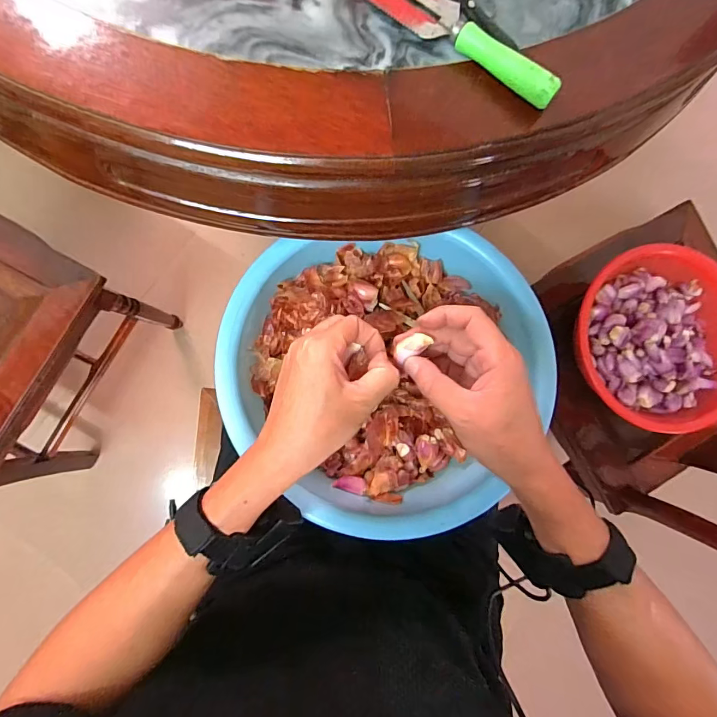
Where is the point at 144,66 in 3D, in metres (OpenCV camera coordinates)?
(-0.170, -0.232, 0.342)

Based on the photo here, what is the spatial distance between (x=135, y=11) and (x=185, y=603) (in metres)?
0.46

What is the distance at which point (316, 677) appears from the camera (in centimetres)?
32.8

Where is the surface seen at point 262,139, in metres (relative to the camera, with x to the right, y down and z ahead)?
(-0.076, -0.174, 0.341)

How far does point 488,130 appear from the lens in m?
0.36

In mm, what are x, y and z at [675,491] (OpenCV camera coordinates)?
(543, 228, 739)

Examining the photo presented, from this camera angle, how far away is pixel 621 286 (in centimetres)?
65.9

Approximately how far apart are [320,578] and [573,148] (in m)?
0.48

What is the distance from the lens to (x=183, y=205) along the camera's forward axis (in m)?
0.44

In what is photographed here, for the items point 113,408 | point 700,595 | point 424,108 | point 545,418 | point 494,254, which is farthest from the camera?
point 700,595

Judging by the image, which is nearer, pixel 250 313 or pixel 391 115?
pixel 391 115

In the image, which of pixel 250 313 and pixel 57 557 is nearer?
pixel 250 313

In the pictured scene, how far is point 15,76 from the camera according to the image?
33.5 centimetres

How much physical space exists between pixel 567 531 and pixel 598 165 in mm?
382

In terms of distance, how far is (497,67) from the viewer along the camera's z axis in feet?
1.14

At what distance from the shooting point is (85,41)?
339 mm

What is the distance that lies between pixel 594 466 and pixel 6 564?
4.414ft

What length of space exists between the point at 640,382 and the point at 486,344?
464 mm

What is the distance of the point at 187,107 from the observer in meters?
0.34

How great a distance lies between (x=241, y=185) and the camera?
405mm

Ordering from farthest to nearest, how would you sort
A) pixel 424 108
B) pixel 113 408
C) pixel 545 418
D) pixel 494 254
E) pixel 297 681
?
1. pixel 113 408
2. pixel 494 254
3. pixel 545 418
4. pixel 424 108
5. pixel 297 681

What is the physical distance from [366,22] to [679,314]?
23.10 inches
